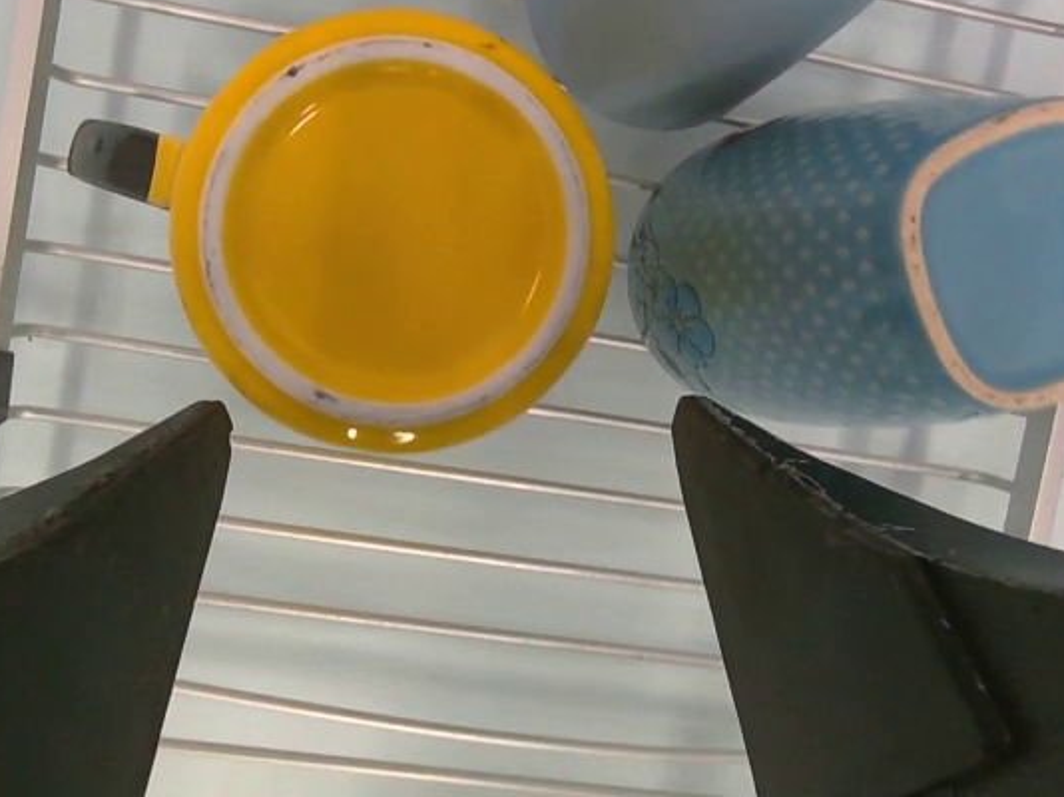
Which is horizontally closer to the right edge of the image, the blue handled mug seen at [811, 289] or the yellow mug seen at [393, 228]?
the blue handled mug

Which side of the blue handled mug seen at [811, 289] is the midpoint between the yellow mug seen at [393, 228] and the blue handled mug seen at [811, 289], left or right?
left

